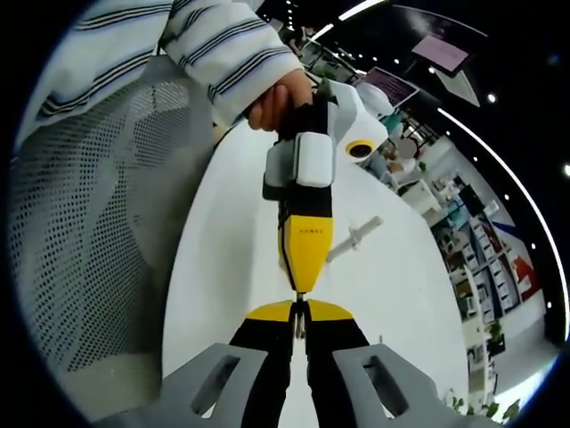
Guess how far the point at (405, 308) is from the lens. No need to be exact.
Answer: 0.34 m
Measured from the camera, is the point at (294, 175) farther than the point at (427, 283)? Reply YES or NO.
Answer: NO
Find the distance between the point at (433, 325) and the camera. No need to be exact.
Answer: 0.37 m
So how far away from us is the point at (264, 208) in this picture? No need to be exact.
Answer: 0.27 m
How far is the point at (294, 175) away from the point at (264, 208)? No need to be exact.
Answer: 0.18 m
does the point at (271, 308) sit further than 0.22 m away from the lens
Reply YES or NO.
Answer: NO
